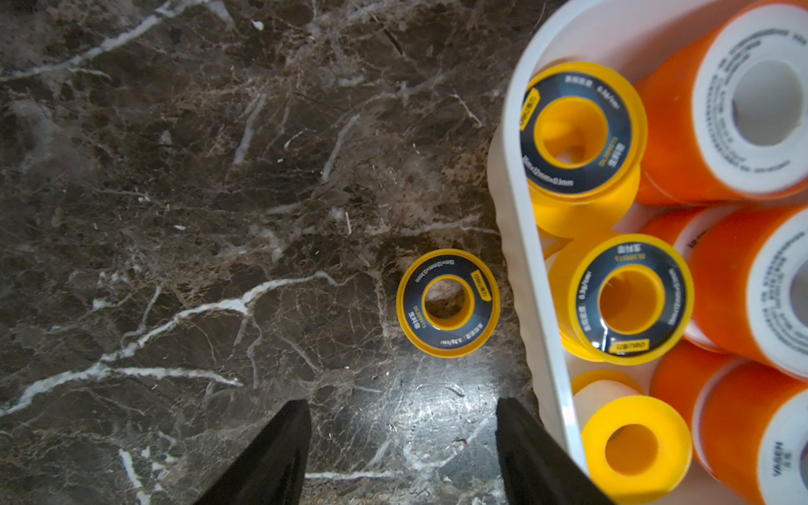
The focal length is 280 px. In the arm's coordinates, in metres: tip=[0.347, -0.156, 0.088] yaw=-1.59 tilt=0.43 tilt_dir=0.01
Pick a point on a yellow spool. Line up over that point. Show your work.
Yellow spool: at (621, 281)
Where the gripper would land: (402, 335)
Error right in the image ~ 0.105 m
Error up in the image ~ 0.036 m
Image right, in the arm's axes = (cos(yaw), sin(yaw)) = (cos(-1.59), sin(-1.59)) = (-0.019, -1.000)
Image up, in the arm's axes = (-sin(yaw), cos(yaw)) = (1.000, -0.019)
Move = error right * image right + error up * image up = 0.105 * (-0.019, -1.000) + 0.036 * (1.000, -0.019) = (0.034, -0.106) m
New position = tip + move = (0.347, -0.156) + (0.034, -0.106) = (0.381, -0.262) m
Length of the move = sqrt(0.034**2 + (-0.106)**2) = 0.111 m
Lined up already (within 0.02 m)? 0.111 >= 0.02, so no
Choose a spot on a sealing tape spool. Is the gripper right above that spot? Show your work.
Sealing tape spool: at (450, 337)
Where the gripper would land: (402, 335)
Error right in the image ~ 0.027 m
Error up in the image ~ 0.005 m
Image right, in the arm's axes = (cos(yaw), sin(yaw)) = (cos(-1.59), sin(-1.59)) = (-0.019, -1.000)
Image up, in the arm's axes = (-sin(yaw), cos(yaw)) = (1.000, -0.019)
Move = error right * image right + error up * image up = 0.027 * (-0.019, -1.000) + 0.005 * (1.000, -0.019) = (0.004, -0.027) m
New position = tip + move = (0.347, -0.156) + (0.004, -0.027) = (0.351, -0.183) m
Length of the move = sqrt(0.004**2 + (-0.027)**2) = 0.027 m
Lined up (within 0.02 m)? 0.027 >= 0.02, so no
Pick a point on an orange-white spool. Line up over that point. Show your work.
Orange-white spool: at (730, 293)
Where the gripper would land: (402, 335)
Error right in the image ~ 0.141 m
Error up in the image ~ 0.033 m
Image right, in the arm's axes = (cos(yaw), sin(yaw)) = (cos(-1.59), sin(-1.59)) = (-0.019, -1.000)
Image up, in the arm's axes = (-sin(yaw), cos(yaw)) = (1.000, -0.019)
Move = error right * image right + error up * image up = 0.141 * (-0.019, -1.000) + 0.033 * (1.000, -0.019) = (0.030, -0.142) m
New position = tip + move = (0.347, -0.156) + (0.030, -0.142) = (0.377, -0.298) m
Length of the move = sqrt(0.030**2 + (-0.142)**2) = 0.145 m
Lined up already (within 0.02 m)? 0.145 >= 0.02, so no
